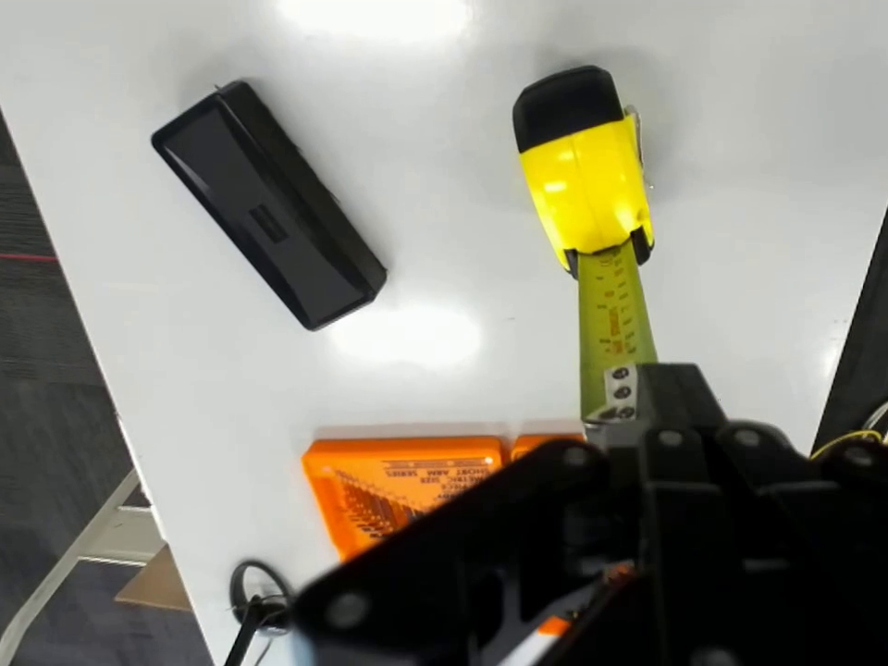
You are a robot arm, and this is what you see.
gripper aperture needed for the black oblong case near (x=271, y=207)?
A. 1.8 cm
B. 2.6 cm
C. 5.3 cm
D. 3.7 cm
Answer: C
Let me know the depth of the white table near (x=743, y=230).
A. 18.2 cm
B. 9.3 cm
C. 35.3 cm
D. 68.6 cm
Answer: C
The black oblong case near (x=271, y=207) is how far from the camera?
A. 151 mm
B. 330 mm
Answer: B
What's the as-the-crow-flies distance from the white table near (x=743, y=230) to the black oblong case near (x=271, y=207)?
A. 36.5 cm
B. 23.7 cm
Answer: B
